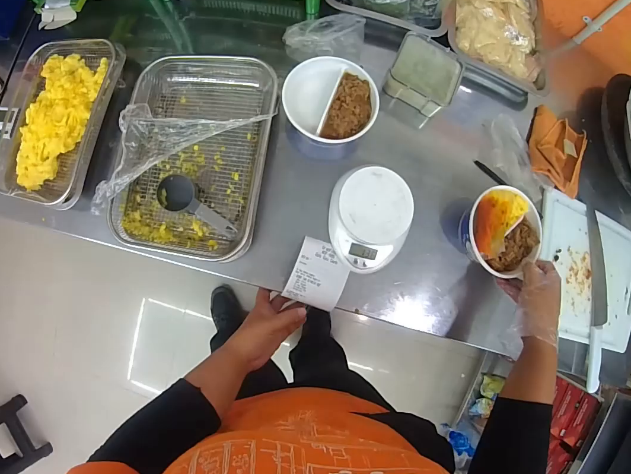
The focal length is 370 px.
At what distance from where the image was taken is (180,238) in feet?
1.616

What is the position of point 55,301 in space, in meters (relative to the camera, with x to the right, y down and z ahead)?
(-1.057, 0.240, 1.199)

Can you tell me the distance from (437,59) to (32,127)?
26.47 inches

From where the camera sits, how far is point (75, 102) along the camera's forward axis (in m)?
0.486

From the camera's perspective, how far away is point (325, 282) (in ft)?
1.732

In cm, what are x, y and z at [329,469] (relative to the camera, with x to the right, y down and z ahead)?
(1.8, 18.4, 25.0)

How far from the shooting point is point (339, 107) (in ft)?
1.579

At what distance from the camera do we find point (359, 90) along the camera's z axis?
0.482 metres

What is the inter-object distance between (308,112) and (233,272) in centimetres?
26.4

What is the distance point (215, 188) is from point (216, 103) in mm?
138

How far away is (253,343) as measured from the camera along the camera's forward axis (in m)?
0.485

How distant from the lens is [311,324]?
1.217m

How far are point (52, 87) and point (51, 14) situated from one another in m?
0.176

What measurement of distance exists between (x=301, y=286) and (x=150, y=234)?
0.234 m

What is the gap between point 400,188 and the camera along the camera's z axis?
1.664 feet

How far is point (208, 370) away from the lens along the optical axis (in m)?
0.460

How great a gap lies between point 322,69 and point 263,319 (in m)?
0.372

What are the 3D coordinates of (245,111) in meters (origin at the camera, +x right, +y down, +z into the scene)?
(-0.099, -0.193, 0.526)
